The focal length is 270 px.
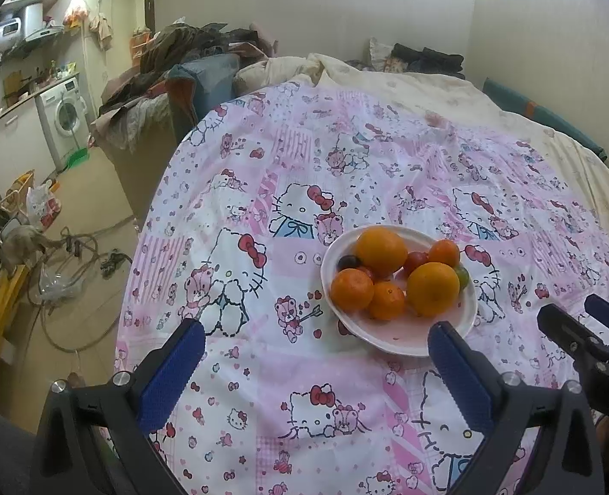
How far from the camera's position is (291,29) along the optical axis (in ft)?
3.73

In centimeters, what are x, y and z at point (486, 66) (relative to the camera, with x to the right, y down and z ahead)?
(116.7, -118.5, 110.5)

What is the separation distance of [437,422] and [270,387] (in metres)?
0.16

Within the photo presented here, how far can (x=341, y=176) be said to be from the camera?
46.7 cm

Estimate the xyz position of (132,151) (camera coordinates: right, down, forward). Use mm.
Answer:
(-500, -273, 610)

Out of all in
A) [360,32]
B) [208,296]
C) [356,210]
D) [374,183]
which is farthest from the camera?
[360,32]

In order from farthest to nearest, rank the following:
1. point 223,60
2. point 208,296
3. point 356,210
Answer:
1. point 223,60
2. point 356,210
3. point 208,296

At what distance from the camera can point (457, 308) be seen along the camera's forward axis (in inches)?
10.98

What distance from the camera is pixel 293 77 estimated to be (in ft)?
2.62

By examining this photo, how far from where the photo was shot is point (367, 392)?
8.70 inches

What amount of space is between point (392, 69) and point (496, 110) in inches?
25.87

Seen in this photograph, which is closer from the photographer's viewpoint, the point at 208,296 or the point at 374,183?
the point at 208,296

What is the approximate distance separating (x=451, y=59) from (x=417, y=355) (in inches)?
67.17

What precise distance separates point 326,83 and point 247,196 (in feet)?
2.07

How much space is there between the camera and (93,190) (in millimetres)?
1317

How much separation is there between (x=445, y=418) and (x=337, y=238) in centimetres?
24.8

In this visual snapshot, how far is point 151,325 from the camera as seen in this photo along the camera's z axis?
0.836ft

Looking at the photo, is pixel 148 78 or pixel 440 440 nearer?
pixel 440 440

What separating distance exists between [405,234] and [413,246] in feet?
0.07

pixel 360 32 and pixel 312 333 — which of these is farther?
pixel 360 32

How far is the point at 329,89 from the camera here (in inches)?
28.44

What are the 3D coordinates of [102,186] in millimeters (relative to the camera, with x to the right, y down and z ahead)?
(-1336, -400, 1343)

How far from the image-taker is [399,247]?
0.30 m
